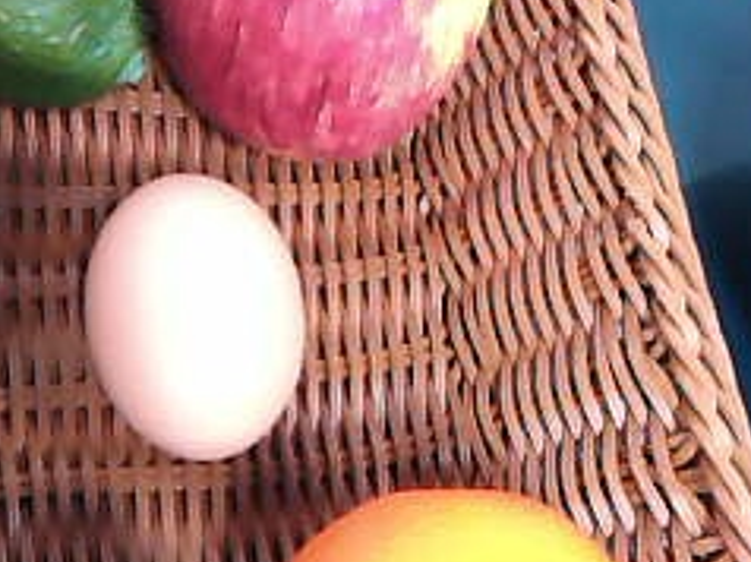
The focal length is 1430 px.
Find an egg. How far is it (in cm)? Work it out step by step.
Location: (190, 285)
Edges: (195, 175), (195, 459)
Size in pixels = 459 − 175 = 284 px
True size ≈ 5.7 cm
Distance = focal length × true size ÷ size in pixels = 1430 × 5.7 ÷ 284 = 28.7 cm
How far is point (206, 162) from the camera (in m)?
0.33
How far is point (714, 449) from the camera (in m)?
0.28
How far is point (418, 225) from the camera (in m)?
0.34
